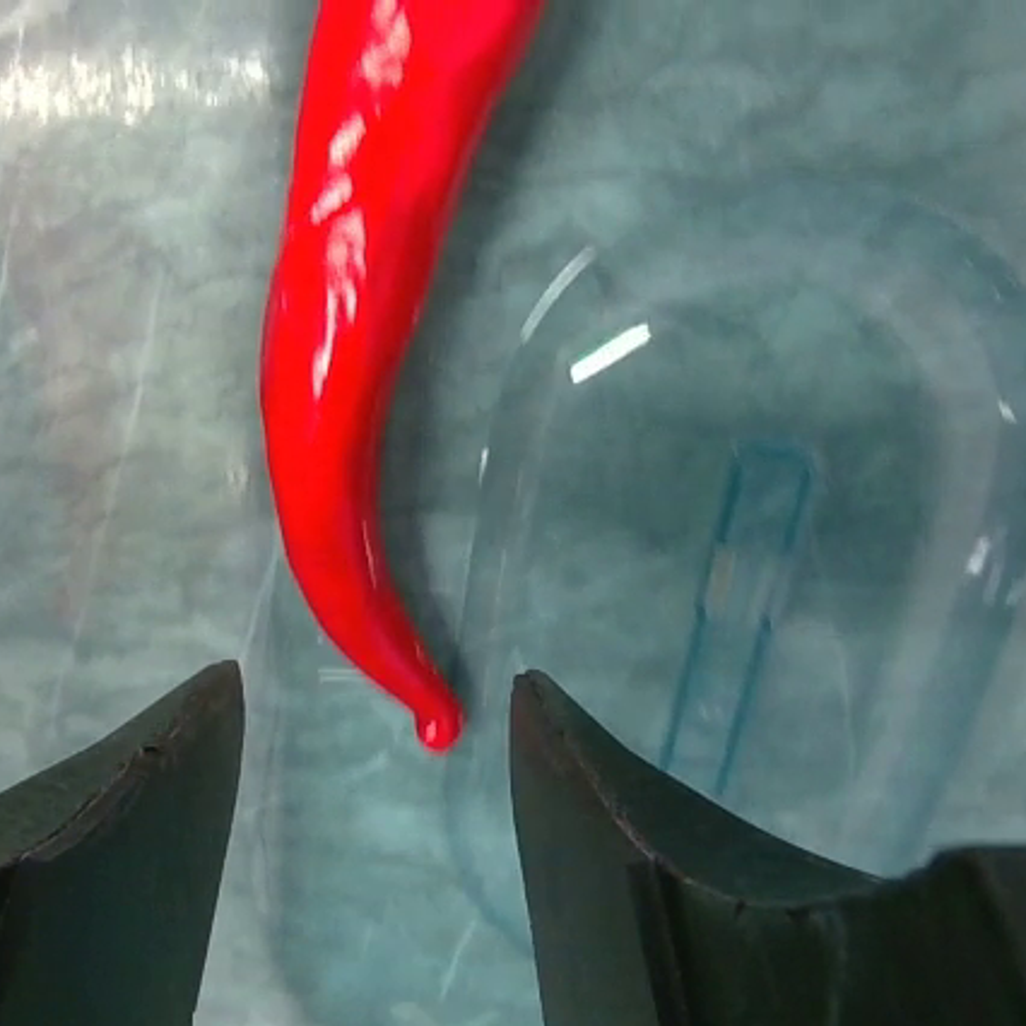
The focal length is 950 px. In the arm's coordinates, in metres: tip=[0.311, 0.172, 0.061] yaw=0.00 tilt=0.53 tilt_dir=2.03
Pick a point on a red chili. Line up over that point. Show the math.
Red chili: at (403, 73)
Going straight down, the gripper lands at: (442, 568)
Gap right in the image ≈ 0.001 m
Gap up in the image ≈ 0.088 m
Image right, in the arm's axes = (cos(yaw), sin(yaw)) = (cos(0.00), sin(0.00)) = (1.000, 0.000)
Image up, in the arm's axes = (-sin(yaw), cos(yaw)) = (0.000, 1.000)
Move = gap right × image right + gap up × image up = 0.001 × (1.000, 0.000) + 0.088 × (0.000, 1.000) = (0.001, 0.088) m
Goal = tip + move = (0.311, 0.172) + (0.001, 0.088) = (0.312, 0.260) m
Length of the move = √(0.001² + 0.088²) = 0.088 m
Lined up to begin with (within 0.02 m)? 0.088 ≥ 0.02, so no
